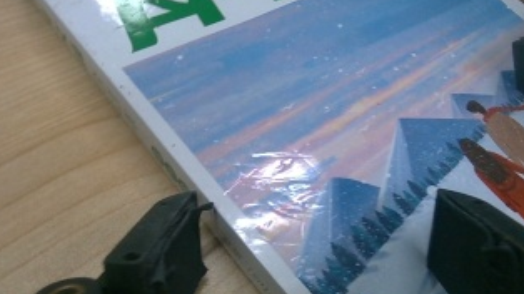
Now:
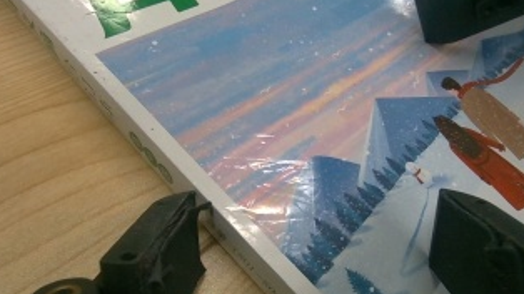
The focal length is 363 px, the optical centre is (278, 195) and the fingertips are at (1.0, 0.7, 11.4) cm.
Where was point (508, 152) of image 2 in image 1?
out of view
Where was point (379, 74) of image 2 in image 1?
[403, 94]
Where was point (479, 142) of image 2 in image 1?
[505, 167]
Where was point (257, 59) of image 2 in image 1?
[281, 75]
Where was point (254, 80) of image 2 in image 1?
[277, 96]
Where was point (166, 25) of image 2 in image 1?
[191, 40]
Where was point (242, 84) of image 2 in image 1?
[265, 100]
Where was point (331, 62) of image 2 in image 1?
[355, 80]
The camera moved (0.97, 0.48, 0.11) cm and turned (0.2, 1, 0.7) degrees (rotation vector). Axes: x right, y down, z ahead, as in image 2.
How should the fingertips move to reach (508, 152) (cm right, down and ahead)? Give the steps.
Same point in image 1: out of view, so can't triangulate
Depth by eye ≈ 12.6 cm
Right of the camera = (x − centre x) × depth ÷ focal length = (508 − 278) × 12.6 ÷ 363 = 8.0 cm
Down from the camera = (y − centre y) × depth ÷ focal length = (152 − 195) × 12.6 ÷ 363 = -1.5 cm
From the fingertips = (right, down, depth) − fingertips = (8.0, -1.5, 12.6) − (1.0, 0.7, 11.4) = (7.0, -2.2, 1.2) cm
Between the fingers? no
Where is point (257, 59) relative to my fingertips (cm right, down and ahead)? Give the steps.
Same point in image 1: (281, 75)
Lens distortion: small
With the camera's turn undone = (281, 75) rotated by (-0.2, -1, -0.7) degrees = (273, 76)
Disparity in y = 76 − 59 = 17 px
Pixels from centre = 76 − 195 = -119 px
Depth = (focal length × move down − pixels from centre × move ahead) ÷ disparity = (363 × 0.48 − (-119) × 0.11) ÷ 17 = (174.24 − (-13.09)) ÷ 17 = 187.33 ÷ 17 = 11.0 cm
Right of the camera = (x − centre x) × depth ÷ focal length = (257 − 278) × 11.0 ÷ 363 = -0.6 cm
Down from the camera = (y − centre y) × depth ÷ focal length = (59 − 195) × 11.0 ÷ 363 = -4.1 cm
From the fingertips = (right, down, depth) − fingertips = (-0.6, -4.1, 11.0) − (1.0, 0.7, 11.4) = (-1.6, -4.8, -0.4) cm
Between the fingers? no
